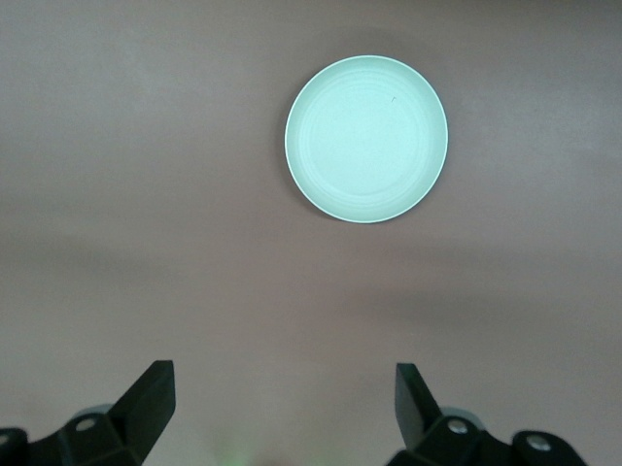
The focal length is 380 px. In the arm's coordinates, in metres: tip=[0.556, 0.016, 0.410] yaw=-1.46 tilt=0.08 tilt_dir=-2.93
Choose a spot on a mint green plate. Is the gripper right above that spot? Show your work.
Mint green plate: pixel (367, 139)
Where the gripper would land: (301, 220)
Gap right in the picture ≈ 0.097 m
Gap up in the picture ≈ 0.117 m
Picture right, in the arm's axes = (cos(yaw), sin(yaw)) = (cos(-1.46), sin(-1.46)) = (0.111, -0.994)
Picture up, in the arm's axes = (-sin(yaw), cos(yaw)) = (0.994, 0.111)
Move = gap right * picture right + gap up * picture up = 0.097 * (0.111, -0.994) + 0.117 * (0.994, 0.111) = (0.127, -0.083) m
New position = tip + move = (0.556, 0.016) + (0.127, -0.083) = (0.683, -0.067) m
Length of the move = sqrt(0.127^2 + (-0.083)^2) = 0.152 m
Lined up (within 0.02 m)? 0.152 >= 0.02, so no
